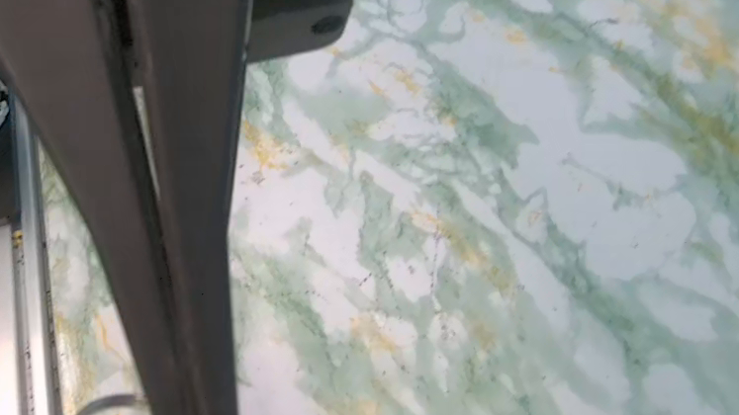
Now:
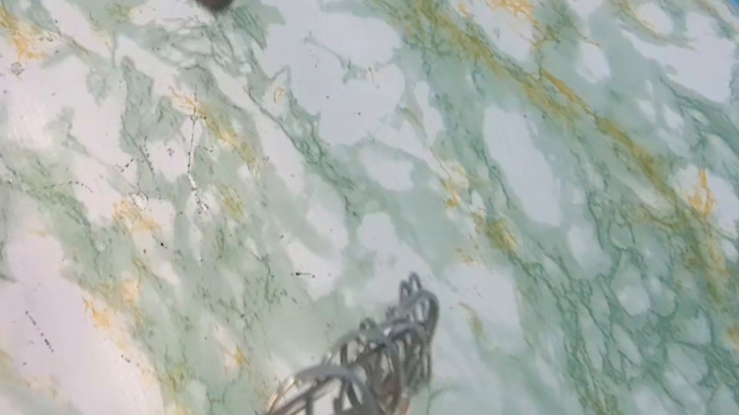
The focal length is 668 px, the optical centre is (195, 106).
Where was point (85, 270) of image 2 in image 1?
[320, 384]
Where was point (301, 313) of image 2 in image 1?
out of view
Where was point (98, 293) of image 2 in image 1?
[334, 412]
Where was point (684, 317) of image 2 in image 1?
out of view
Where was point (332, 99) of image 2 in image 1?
[601, 227]
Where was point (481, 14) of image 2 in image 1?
out of view
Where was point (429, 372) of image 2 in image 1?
out of view
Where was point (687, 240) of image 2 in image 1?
out of view
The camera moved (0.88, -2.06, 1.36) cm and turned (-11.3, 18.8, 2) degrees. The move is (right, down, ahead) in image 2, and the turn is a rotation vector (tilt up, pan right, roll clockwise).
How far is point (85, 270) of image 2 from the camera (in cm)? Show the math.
Match in image 1: (320, 384)
Lens distortion: small, but non-square pixels can throw off triangulation
Depth by eye: about 40.4 cm
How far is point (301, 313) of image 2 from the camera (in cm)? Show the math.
Match in image 1: out of view, so can't triangulate
Depth by eye: about 40.7 cm
